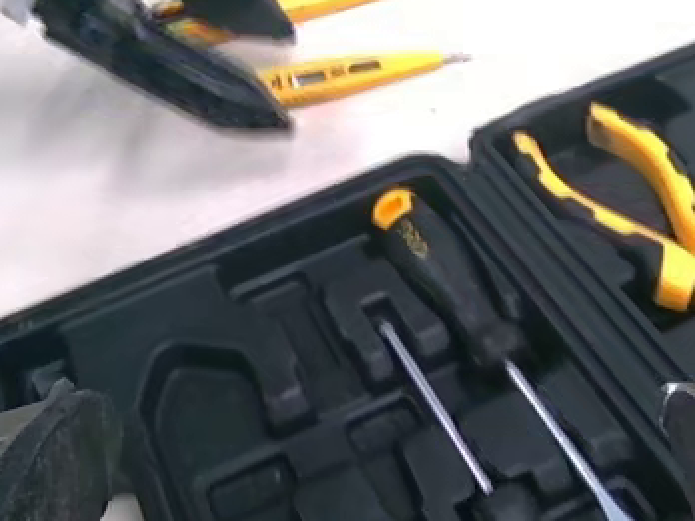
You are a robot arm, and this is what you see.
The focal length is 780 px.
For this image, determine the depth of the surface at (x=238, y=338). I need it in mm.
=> 255 mm
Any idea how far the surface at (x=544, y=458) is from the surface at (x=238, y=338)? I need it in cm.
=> 10.3 cm
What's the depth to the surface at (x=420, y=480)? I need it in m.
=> 0.219 m
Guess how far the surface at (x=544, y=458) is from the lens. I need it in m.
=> 0.221 m
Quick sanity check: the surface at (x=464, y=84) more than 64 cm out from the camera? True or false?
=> false
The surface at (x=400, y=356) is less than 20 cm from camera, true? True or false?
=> false
